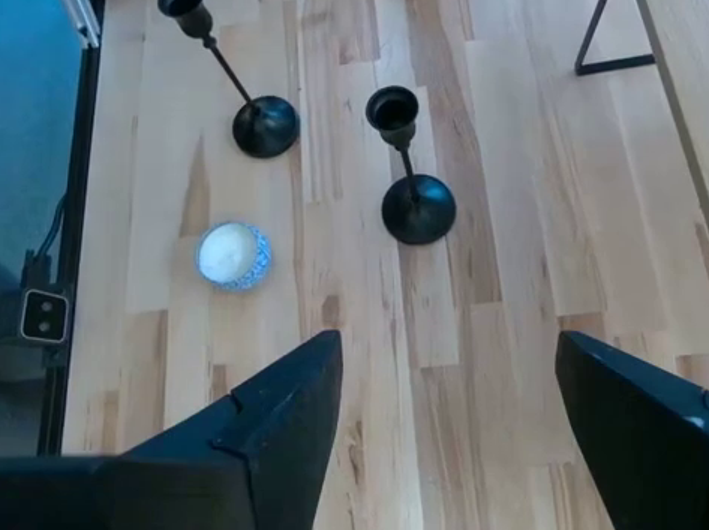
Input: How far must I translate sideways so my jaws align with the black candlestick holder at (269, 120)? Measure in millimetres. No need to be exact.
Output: left: 153
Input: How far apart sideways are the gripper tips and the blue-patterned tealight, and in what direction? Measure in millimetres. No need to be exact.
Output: left: 172
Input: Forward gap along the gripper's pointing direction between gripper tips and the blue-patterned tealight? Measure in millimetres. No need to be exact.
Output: 320
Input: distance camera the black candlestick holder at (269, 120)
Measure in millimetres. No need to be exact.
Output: 477
